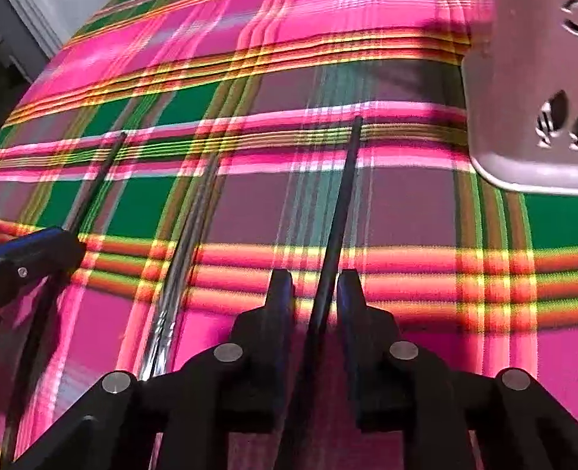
Which object, the point at (557,229) or the point at (385,30), has more distance to the camera? Answer in a sentence.
I think the point at (385,30).

The point at (219,308) is how far from the camera? Tell me briefly.
Estimated at 14.3 cm.

What's the z-distance of the point at (300,439) from the camera? Tell me briefly.
Depth: 11.1 cm.

How far from the camera would you say the point at (263,194) is? Answer in a sentence.
The point at (263,194) sits about 16.2 cm away.

